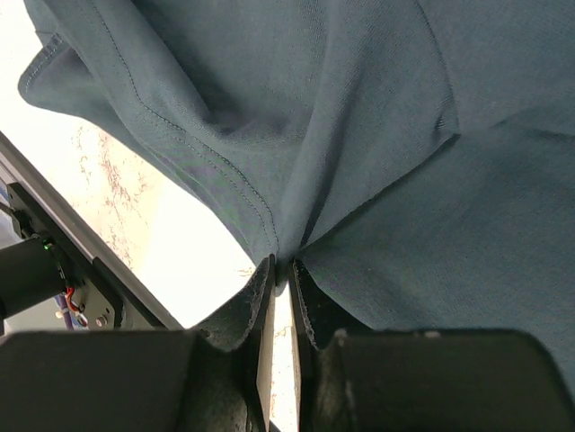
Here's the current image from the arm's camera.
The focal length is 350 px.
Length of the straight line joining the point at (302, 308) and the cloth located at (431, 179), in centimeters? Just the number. 6.2
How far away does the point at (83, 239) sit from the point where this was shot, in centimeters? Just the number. 33.0
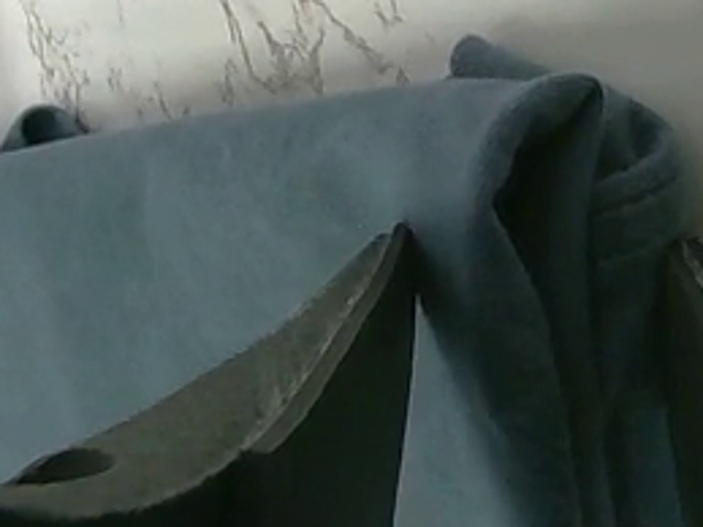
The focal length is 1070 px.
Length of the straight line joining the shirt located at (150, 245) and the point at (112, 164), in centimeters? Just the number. 2.0
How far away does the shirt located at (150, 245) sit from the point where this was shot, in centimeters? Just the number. 21.1
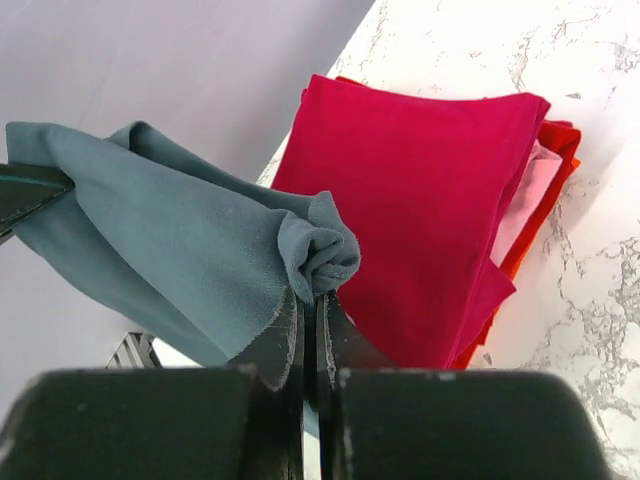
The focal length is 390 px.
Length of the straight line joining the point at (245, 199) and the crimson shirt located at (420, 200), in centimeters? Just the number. 15.4
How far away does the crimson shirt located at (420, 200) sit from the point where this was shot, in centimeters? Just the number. 29.0
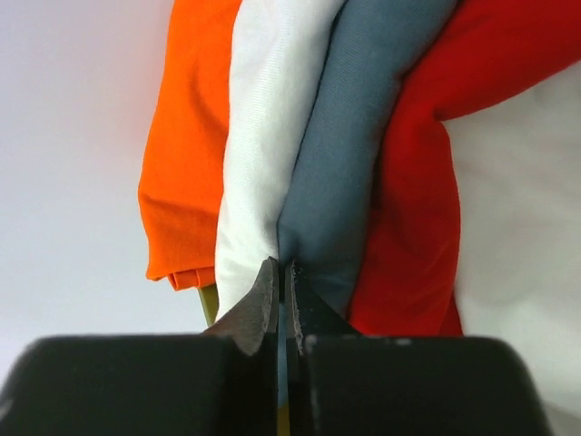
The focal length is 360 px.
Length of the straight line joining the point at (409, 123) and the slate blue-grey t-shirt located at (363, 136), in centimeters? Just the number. 1.8
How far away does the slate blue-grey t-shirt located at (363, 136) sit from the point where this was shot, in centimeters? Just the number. 11.8
